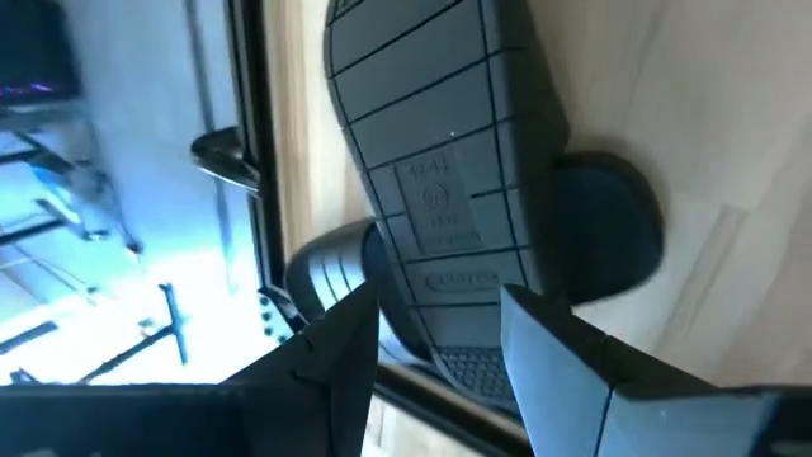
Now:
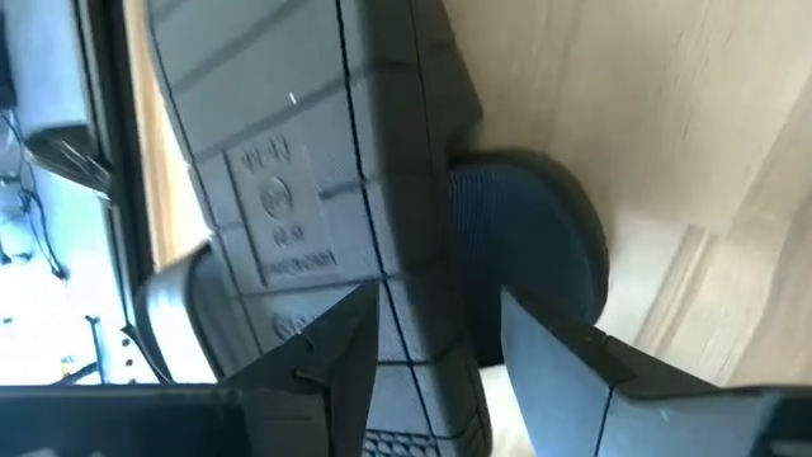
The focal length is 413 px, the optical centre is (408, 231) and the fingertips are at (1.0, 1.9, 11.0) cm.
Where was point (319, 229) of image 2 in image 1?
[469, 218]
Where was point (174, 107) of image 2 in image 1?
[351, 133]
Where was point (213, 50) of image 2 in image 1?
[390, 98]
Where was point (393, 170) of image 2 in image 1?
[526, 181]
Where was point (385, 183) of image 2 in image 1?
[520, 190]
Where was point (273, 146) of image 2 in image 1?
[434, 164]
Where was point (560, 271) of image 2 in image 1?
[629, 240]
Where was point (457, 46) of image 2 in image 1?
[555, 88]
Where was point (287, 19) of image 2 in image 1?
[445, 82]
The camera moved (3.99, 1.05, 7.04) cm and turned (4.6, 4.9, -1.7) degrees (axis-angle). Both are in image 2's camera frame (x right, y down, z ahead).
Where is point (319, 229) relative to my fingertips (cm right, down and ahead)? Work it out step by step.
Match in image 1: (469, 218)
Lens distortion: small
Corrected for the turn = (469, 218) rotated by (-4.6, -4.9, 1.7) degrees = (433, 252)
Shift in x = 433 - 319 = 114 px
Pixels from centre = 433 - 408 = 25 px
Depth = (focal length * move right - pixels from centre * move ahead) / shift = (413 * 3.99 - 25 * 7.04) / 114 = (1647.87 - 176) / 114 = 1471.87 / 114 = 12.9 cm
Right of the camera = (x - centre x) * depth / focal length = (319 - 408) * 12.9 / 413 = -2.8 cm
Down from the camera = (y - centre y) * depth / focal length = (229 - 231) * 12.9 / 413 = -0.1 cm
Offset = (right, down, depth) - fingertips = (-2.8, -0.1, 12.9) - (1.0, 1.9, 11.0) = (-3.8, -2.0, 1.9) cm
Between the fingers? no
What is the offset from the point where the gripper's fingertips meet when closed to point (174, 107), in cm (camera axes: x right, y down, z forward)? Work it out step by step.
Match in image 1: (351, 133)
Lens distortion: small
Corrected for the turn = (351, 133) rotated by (-4.6, -4.9, 1.7) degrees = (318, 164)
Shift in x = 318 - 174 = 144 px
Pixels from centre = 318 - 408 = -90 px
Depth = (focal length * move right - pixels from centre * move ahead) / shift = (413 * 3.99 - (-90) * 7.04) / 144 = (1647.87 - (-633.6)) / 144 = 2281.47 / 144 = 15.8 cm
Right of the camera ~ -9.1 cm
Down from the camera ~ -4.8 cm
Offset = (right, down, depth) - fingertips = (-9.1, -4.8, 15.8) - (1.0, 1.9, 11.0) = (-10.1, -6.7, 4.8) cm
Between the fingers? no
